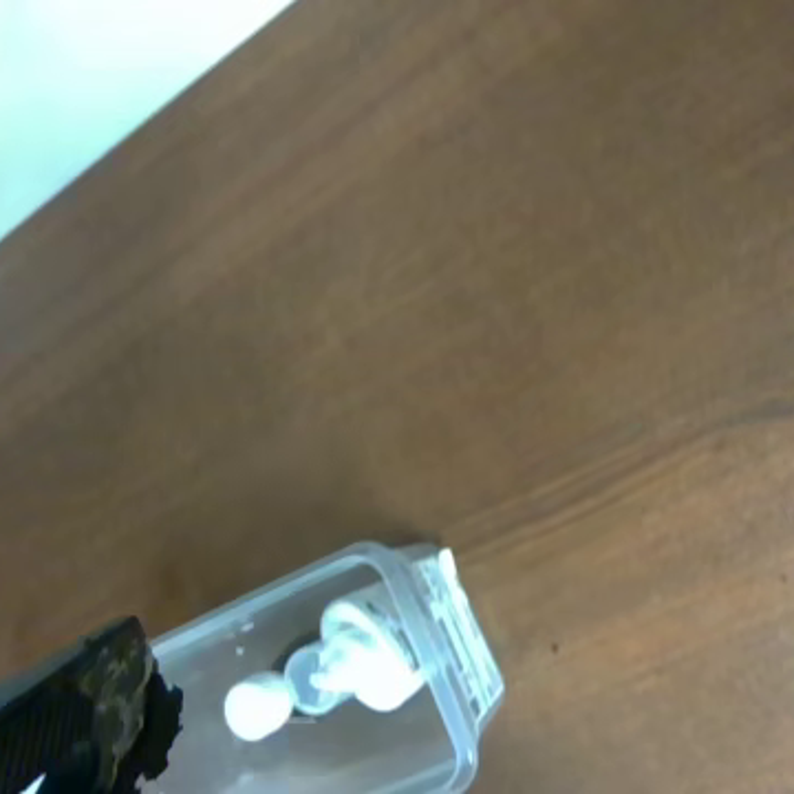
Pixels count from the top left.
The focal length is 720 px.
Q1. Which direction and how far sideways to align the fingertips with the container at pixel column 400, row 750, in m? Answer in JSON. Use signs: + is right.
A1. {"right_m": -0.063}

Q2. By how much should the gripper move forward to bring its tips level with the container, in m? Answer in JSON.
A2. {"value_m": 0.256}

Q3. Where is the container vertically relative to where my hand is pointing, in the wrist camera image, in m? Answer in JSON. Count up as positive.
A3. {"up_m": -0.336}

